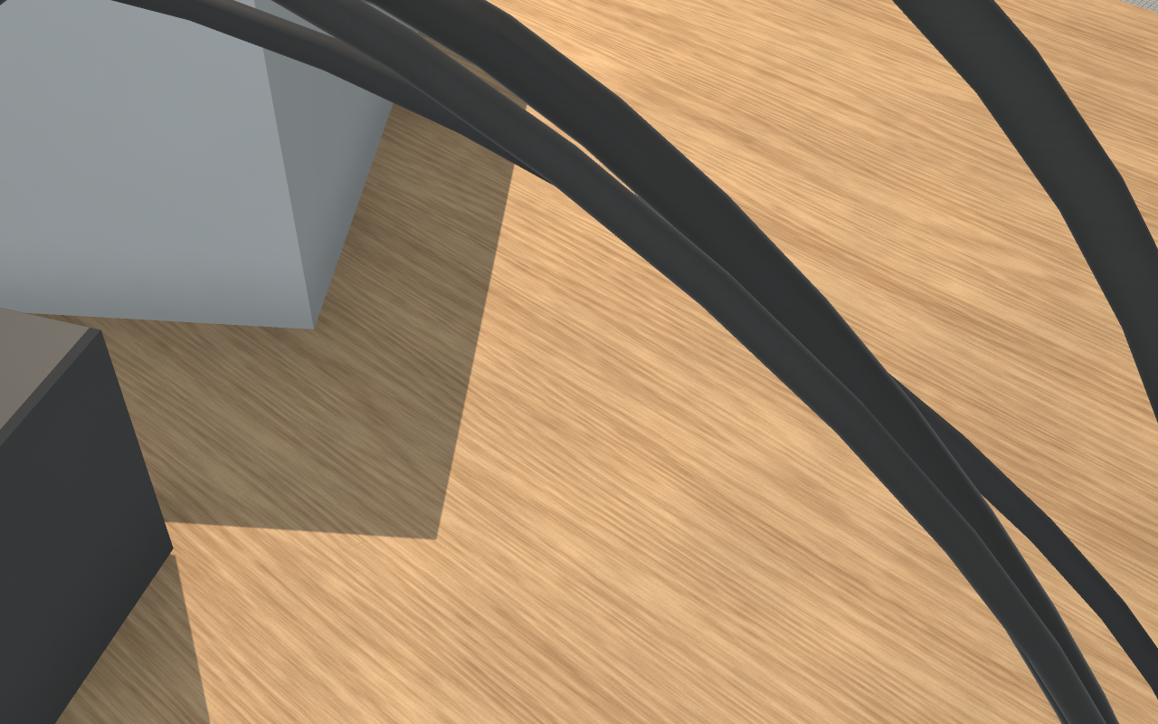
[request] The surface at 106,330 is further than the surface at 960,470 by how much? Give it in meters. A rough figure will do.
[reply] 0.32
[request] Is the gap between the camera and the surface at 1029,110 smaller than 0.5 m? Write 1 for yes and 0 for no.
[reply] 1
[request] Estimate the distance that separates the surface at 281,253 and the surface at 564,182. Give it in meters. A rough figure will do.
[reply] 0.37
[request] Which is nearest the camera out of the surface at 668,213 and the surface at 564,182?
[reply] surface at 564,182
[request] How far is the surface at 281,253 from where the picture was taken? Give it in meters. A rough figure will do.
[reply] 0.50
[request] Could you tell me how far apart the surface at 668,213 and the surface at 960,470 really are? Give it in meters. A rough figure will do.
[reply] 0.06
[request] What distance is the surface at 441,599 from the camera at? Give it in meters. A rough figure will do.
[reply] 0.43
[request] How far is the surface at 441,599 from the surface at 106,330? Give it in meters. A rough figure will do.
[reply] 0.20
